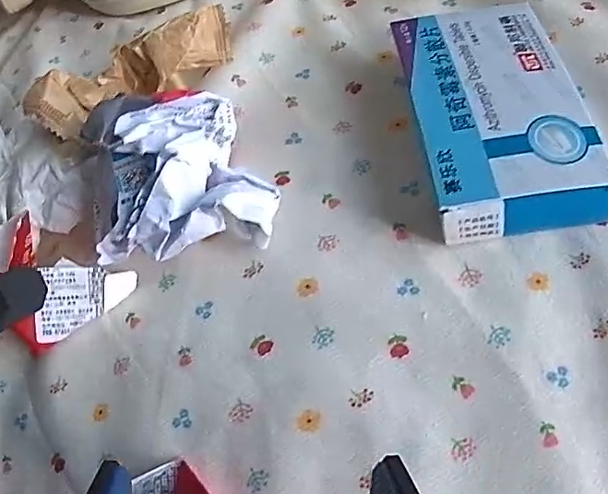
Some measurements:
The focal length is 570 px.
(1) Is the point at (39, 337) less than 8.1 centimetres away from where the picture was taken?
Solution: No
(2) Using depth, how far is the point at (265, 135) from the point at (406, 112), in cm? Just the number.
Solution: 6.1
(3) Find the depth of the point at (602, 219). I need it in cm. Just the number.
Solution: 17.8
(4) Any idea how far the point at (39, 337) is from the point at (206, 72), in cm? Just the number.
Solution: 14.8
